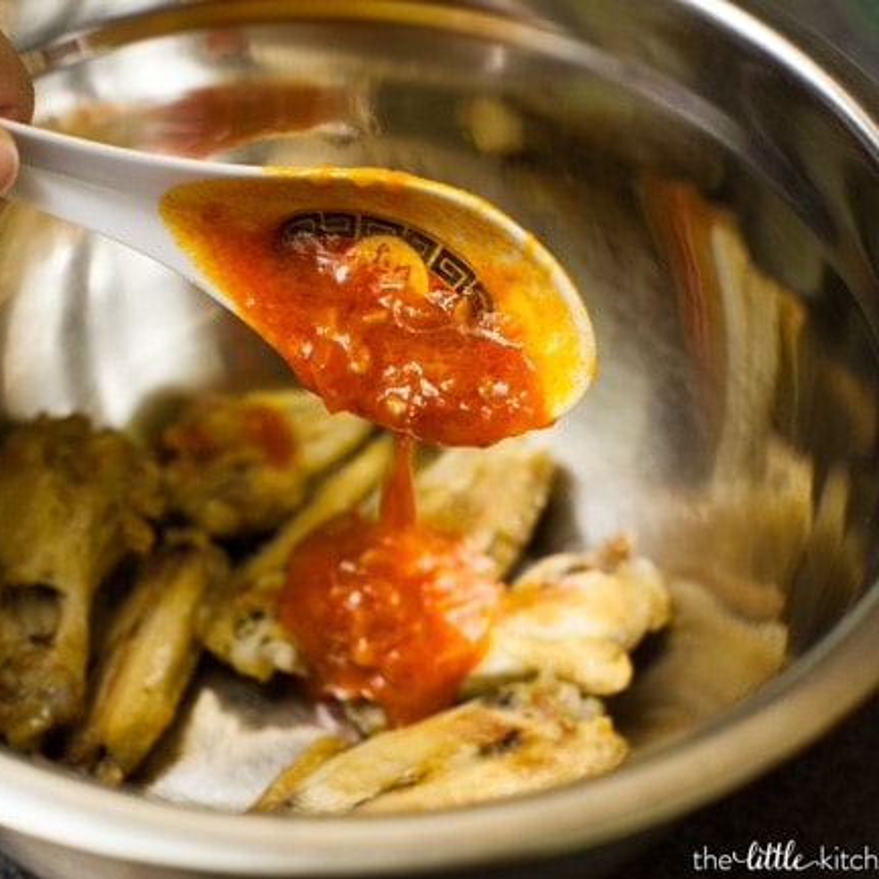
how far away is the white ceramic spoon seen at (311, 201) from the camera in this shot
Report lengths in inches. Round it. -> Somewhere near 17 in.
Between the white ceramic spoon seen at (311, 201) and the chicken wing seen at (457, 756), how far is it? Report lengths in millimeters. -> Around 111 mm, point to point.
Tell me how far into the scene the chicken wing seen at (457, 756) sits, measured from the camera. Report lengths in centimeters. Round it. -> Around 42 cm.
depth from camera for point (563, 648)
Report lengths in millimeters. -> It's roughly 448 mm from the lens.
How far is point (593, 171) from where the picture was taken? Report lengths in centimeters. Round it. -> Roughly 48 cm from the viewpoint.
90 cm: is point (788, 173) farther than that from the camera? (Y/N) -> N.
